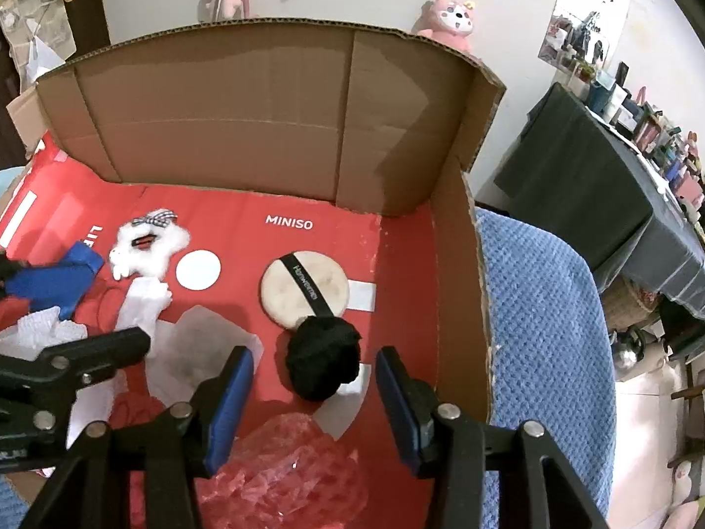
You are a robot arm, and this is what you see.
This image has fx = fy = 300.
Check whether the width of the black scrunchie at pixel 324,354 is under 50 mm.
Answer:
yes
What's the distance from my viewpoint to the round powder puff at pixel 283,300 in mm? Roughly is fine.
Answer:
Depth: 180 mm.
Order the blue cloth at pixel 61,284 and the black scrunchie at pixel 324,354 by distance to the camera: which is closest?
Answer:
The black scrunchie is nearer.
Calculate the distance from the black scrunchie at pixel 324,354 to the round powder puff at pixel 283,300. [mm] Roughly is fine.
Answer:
My estimate is 50 mm.
